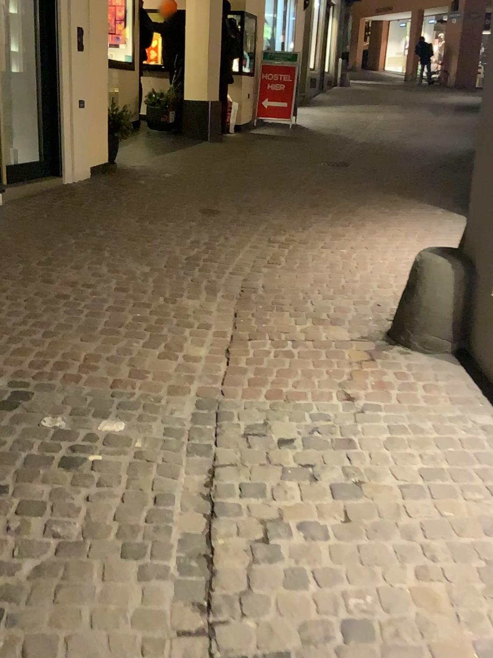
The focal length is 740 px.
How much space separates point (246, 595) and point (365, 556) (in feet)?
1.24

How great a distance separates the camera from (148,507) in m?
2.33

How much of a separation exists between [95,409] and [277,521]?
0.94 meters

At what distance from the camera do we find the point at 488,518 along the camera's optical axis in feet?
7.65

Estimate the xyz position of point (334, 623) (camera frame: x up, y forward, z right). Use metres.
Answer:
(-0.74, 1.91, 0.22)

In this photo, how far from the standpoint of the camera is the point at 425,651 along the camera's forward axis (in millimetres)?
1824

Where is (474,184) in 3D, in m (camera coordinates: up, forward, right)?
(0.67, 3.42, 1.05)

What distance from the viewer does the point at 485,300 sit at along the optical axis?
10.8 ft

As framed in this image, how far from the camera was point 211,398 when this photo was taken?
3062 mm

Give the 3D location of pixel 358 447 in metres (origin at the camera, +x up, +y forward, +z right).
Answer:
(-0.43, 2.73, 0.41)

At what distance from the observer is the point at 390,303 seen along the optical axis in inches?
166

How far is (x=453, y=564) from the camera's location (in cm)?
213

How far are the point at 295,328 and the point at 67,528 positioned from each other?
1.88m

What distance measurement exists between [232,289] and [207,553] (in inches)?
92.8

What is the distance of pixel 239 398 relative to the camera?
121 inches

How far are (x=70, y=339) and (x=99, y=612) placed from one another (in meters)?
1.83

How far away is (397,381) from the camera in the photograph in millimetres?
3247
